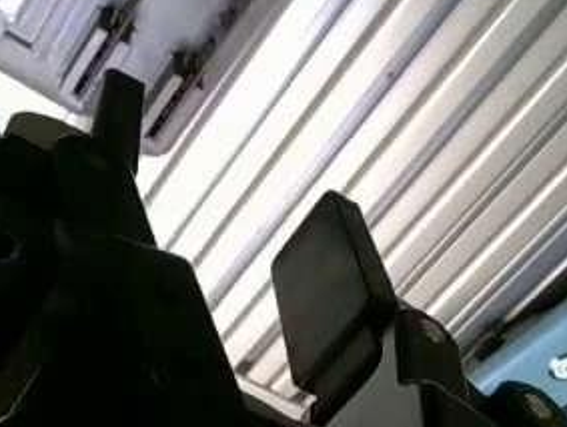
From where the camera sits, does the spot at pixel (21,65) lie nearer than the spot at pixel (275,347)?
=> Yes
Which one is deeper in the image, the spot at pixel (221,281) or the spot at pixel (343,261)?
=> spot at pixel (221,281)
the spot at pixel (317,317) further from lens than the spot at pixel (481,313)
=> No
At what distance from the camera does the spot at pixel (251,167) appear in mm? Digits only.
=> 376
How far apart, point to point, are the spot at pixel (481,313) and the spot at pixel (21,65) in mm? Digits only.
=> 268
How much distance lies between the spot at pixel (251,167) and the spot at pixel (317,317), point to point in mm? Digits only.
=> 242
